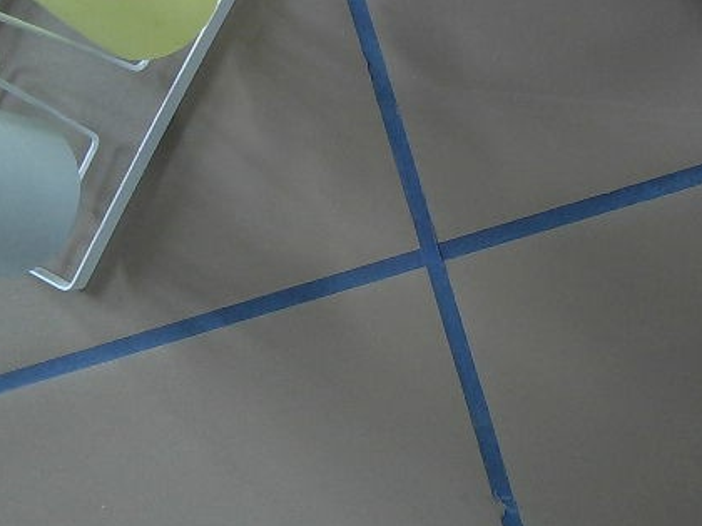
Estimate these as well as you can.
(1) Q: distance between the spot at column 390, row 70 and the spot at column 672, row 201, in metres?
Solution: 0.163
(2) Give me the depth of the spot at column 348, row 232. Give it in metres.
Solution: 0.417
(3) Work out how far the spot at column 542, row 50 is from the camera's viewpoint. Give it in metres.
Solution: 0.397
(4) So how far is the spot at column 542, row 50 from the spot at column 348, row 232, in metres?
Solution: 0.141
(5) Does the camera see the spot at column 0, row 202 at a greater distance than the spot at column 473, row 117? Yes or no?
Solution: No.
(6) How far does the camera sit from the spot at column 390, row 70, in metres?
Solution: 0.412
